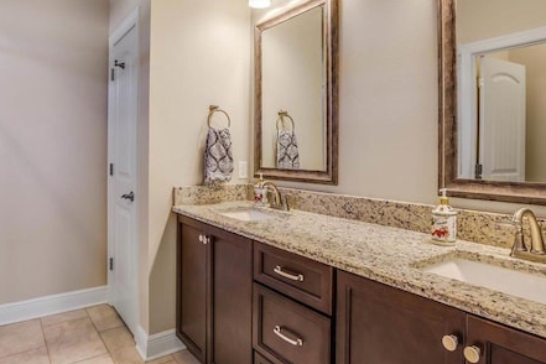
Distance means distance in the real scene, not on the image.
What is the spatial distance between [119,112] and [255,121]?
3.43ft

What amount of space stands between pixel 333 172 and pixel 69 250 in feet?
6.97

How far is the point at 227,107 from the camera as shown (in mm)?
2435

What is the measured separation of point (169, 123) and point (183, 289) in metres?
0.96

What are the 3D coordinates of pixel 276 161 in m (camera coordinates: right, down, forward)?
(0.02, -0.13, 2.36)

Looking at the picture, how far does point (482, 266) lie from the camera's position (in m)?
1.24

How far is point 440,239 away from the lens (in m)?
1.35

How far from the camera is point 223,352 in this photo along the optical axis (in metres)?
1.85

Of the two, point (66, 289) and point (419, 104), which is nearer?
point (419, 104)

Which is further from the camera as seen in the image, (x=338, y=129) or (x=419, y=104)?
(x=338, y=129)

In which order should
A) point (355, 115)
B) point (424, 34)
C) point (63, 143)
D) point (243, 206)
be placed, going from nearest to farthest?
point (424, 34) < point (355, 115) < point (243, 206) < point (63, 143)

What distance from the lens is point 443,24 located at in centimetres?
147

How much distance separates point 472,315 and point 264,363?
0.94 meters

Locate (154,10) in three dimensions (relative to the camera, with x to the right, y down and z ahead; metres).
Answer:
(-0.68, -0.98, 2.11)

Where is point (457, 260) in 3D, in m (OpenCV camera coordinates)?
(0.61, 0.26, 1.29)

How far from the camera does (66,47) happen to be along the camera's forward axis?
276cm

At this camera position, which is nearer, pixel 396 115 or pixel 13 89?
pixel 396 115

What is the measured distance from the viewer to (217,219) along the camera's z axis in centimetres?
184

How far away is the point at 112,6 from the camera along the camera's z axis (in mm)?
2862

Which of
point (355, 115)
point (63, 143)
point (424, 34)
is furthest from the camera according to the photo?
point (63, 143)

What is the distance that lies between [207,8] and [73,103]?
4.27 feet

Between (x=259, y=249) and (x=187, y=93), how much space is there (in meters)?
1.15

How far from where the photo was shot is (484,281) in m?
1.24
